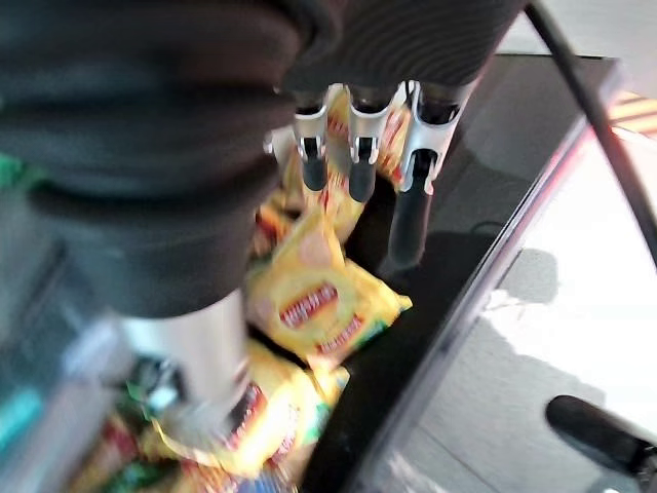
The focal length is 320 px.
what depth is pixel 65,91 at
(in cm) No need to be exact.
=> The depth is 4 centimetres.
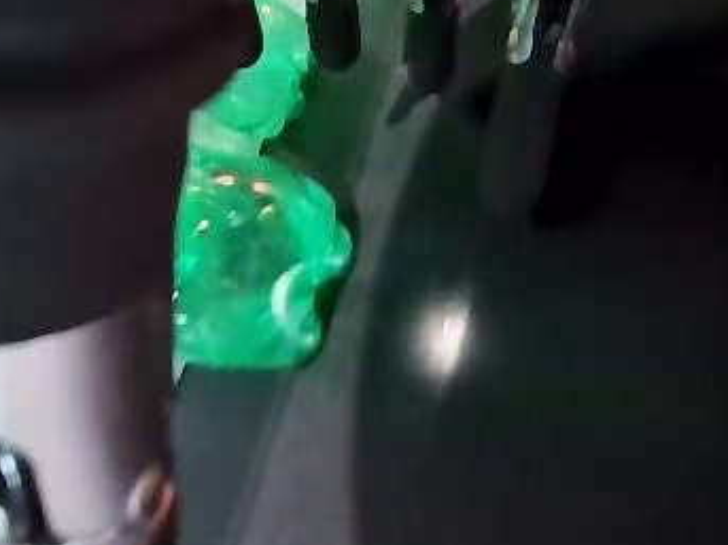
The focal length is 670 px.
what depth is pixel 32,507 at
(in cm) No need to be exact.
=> The depth is 7 centimetres.
